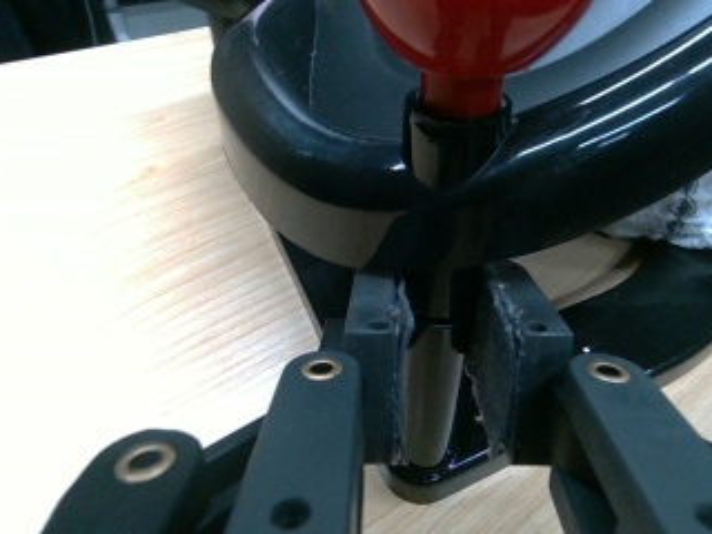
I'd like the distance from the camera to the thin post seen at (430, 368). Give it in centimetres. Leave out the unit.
9.9
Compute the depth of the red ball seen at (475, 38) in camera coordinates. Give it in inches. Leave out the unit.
2.2
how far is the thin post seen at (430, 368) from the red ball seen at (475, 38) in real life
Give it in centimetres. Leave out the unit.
6.5
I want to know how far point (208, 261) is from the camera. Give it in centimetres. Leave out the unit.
22.4
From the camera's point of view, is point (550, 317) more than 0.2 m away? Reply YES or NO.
NO
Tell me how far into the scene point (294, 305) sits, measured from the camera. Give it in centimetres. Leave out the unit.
20.2
